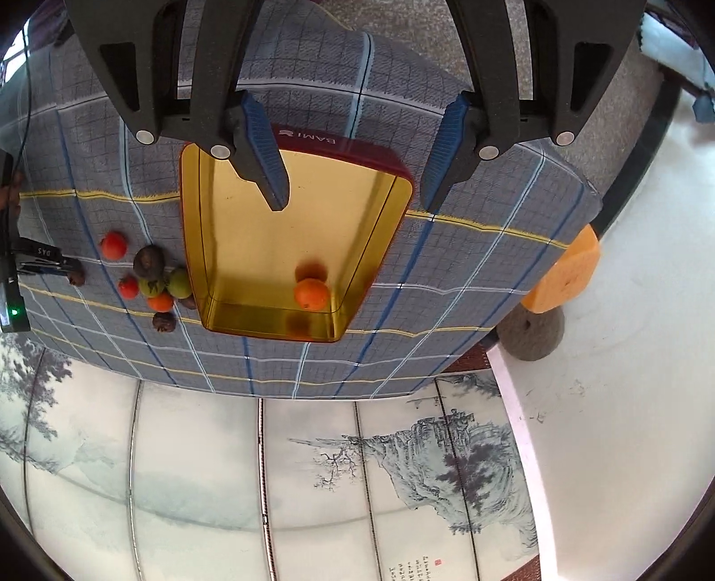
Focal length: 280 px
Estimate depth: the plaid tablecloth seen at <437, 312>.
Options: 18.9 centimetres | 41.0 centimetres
41.0 centimetres

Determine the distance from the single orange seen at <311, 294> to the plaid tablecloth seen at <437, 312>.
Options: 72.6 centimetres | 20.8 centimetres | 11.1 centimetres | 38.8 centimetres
20.8 centimetres

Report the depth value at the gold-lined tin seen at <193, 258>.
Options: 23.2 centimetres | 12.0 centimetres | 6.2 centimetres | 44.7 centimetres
23.2 centimetres

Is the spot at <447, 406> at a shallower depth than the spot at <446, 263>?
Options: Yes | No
No

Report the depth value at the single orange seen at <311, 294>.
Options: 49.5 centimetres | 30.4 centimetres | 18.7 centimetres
30.4 centimetres

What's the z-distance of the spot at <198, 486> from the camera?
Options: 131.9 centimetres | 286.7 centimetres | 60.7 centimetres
60.7 centimetres

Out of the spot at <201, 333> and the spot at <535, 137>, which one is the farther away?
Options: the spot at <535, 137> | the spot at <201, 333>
the spot at <201, 333>

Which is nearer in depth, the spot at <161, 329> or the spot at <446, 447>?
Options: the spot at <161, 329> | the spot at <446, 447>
the spot at <161, 329>

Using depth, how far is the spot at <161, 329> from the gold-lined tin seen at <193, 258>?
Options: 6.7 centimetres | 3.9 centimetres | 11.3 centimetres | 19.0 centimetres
19.0 centimetres

